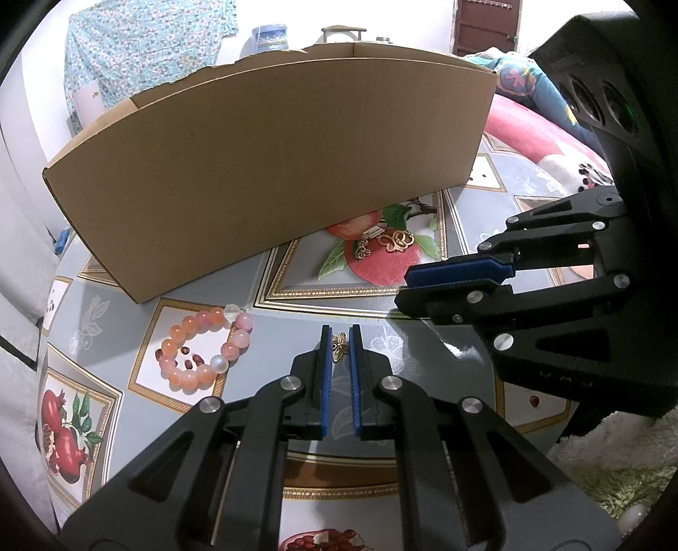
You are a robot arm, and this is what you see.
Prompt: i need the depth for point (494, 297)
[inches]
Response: Point (494, 297) sits about 3.5 in away.

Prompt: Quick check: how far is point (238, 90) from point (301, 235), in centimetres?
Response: Estimated: 10.6 cm.

